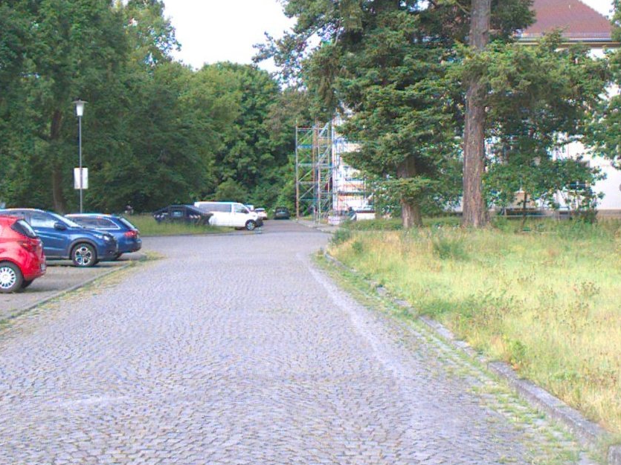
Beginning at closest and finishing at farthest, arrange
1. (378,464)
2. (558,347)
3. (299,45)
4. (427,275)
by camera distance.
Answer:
1. (378,464)
2. (558,347)
3. (427,275)
4. (299,45)

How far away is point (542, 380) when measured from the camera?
34.0ft

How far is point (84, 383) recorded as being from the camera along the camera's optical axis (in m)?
11.0

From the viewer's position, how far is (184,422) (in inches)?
347

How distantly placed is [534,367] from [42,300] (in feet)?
43.7

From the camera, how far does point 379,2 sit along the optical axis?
45.7m

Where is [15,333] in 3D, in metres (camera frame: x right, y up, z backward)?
(-4.11, -1.34, -16.69)

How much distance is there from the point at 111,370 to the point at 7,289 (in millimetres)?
12405

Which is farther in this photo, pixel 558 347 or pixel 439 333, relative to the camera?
pixel 439 333

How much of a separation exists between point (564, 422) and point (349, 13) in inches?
1399

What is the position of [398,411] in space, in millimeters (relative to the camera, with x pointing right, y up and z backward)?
(688, -1341, -9476)

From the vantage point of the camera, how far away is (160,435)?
8341 millimetres

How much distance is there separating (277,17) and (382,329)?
33766 millimetres

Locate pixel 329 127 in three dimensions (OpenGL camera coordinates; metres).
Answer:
(0.71, 3.80, -45.59)

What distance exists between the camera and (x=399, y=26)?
1776 inches

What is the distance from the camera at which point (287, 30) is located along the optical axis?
4746 cm

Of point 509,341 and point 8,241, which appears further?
point 8,241

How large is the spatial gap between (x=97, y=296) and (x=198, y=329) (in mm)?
7924

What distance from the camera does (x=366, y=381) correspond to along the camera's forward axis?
1111 cm

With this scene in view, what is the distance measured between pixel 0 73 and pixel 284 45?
12333 millimetres

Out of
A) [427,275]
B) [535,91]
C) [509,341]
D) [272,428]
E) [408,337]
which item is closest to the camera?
[272,428]

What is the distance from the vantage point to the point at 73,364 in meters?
12.4

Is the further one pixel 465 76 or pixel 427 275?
pixel 465 76
